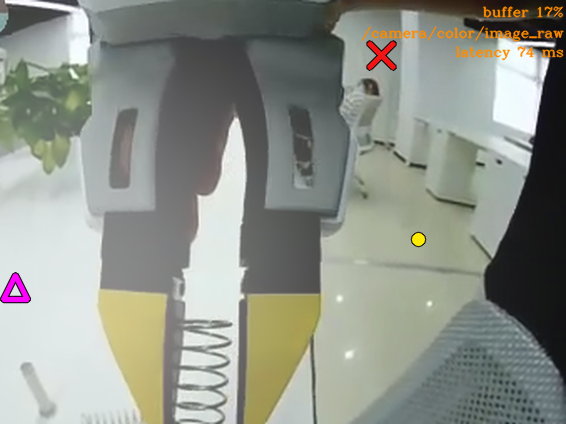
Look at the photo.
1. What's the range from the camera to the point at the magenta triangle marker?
36 centimetres
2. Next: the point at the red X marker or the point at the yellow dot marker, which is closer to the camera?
the point at the yellow dot marker
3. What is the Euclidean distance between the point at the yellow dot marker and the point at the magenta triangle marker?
262 centimetres
